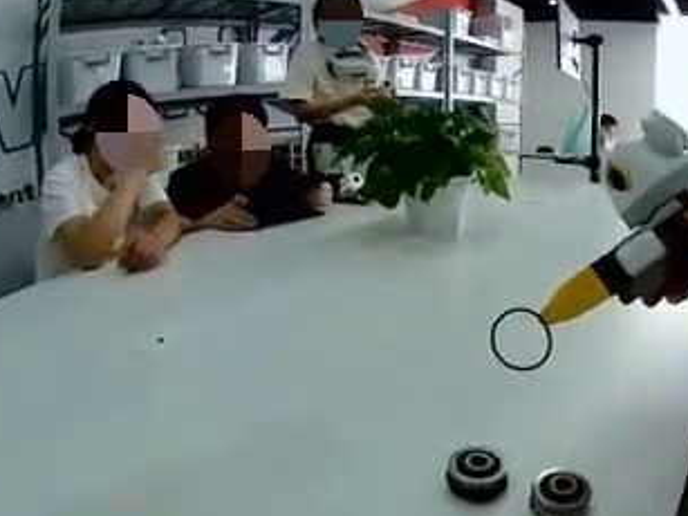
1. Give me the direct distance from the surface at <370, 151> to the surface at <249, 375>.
Around 0.630 meters.
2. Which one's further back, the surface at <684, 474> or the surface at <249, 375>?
The surface at <249, 375> is further away.
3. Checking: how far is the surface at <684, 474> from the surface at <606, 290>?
0.160 meters or so.
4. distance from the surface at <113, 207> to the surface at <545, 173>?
approx 1.868 meters
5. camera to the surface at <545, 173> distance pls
It's about 2.108 meters away.
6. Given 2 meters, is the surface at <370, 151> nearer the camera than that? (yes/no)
yes
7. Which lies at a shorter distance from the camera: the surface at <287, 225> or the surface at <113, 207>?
The surface at <113, 207> is closest.
